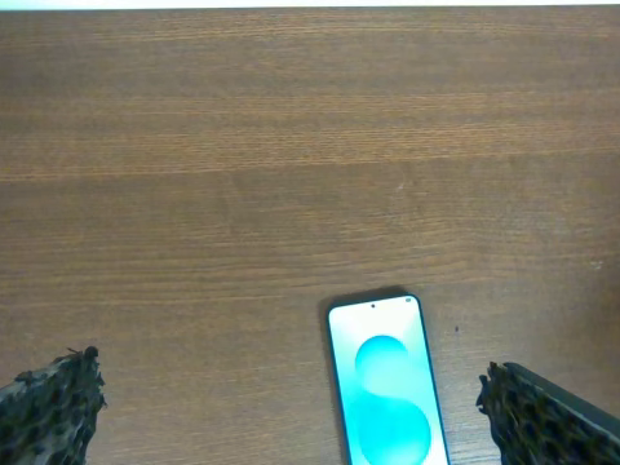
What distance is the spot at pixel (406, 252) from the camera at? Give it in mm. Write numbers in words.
Three hundred fifty millimetres

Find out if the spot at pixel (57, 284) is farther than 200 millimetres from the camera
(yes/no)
Yes

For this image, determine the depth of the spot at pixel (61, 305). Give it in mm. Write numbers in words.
Three hundred thirteen millimetres

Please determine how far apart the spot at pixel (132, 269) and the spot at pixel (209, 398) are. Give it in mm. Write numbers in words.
One hundred sixteen millimetres

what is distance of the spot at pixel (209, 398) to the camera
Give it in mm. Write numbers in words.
Three hundred fourteen millimetres

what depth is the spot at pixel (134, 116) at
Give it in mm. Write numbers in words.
Three hundred forty-three millimetres

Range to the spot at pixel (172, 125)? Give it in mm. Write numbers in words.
Three hundred forty-five millimetres

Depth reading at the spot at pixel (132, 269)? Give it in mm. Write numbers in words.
Three hundred twenty-three millimetres

